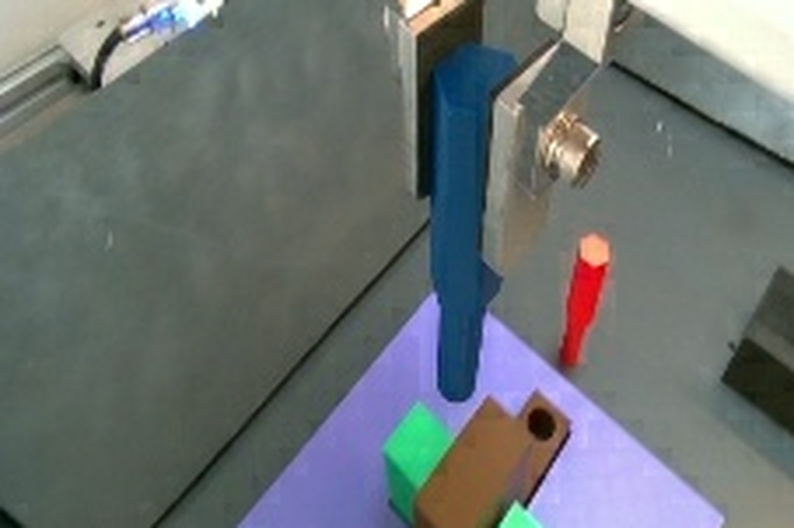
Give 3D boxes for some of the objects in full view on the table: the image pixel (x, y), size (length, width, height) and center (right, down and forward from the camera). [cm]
- red peg: [592, 260]; [2.3, 1.9, 10.0]; [14.0, 3.6, 41.0] cm

